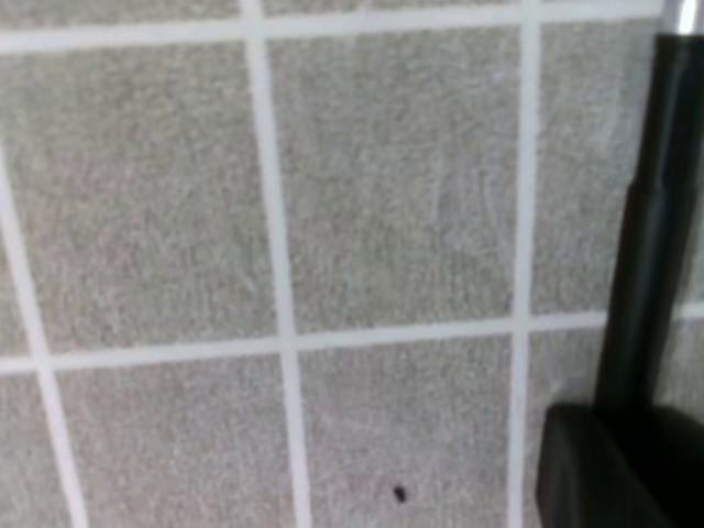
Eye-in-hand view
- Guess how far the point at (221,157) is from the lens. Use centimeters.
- Approximately 10.5 centimeters.
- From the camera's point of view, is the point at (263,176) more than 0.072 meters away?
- Yes.
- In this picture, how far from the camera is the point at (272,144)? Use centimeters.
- Approximately 10.5 centimeters.
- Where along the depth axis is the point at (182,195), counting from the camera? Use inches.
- Approximately 4.2 inches.
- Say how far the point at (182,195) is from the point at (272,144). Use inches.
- Approximately 0.7 inches.
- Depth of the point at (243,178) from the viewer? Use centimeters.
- Approximately 10.6 centimeters.
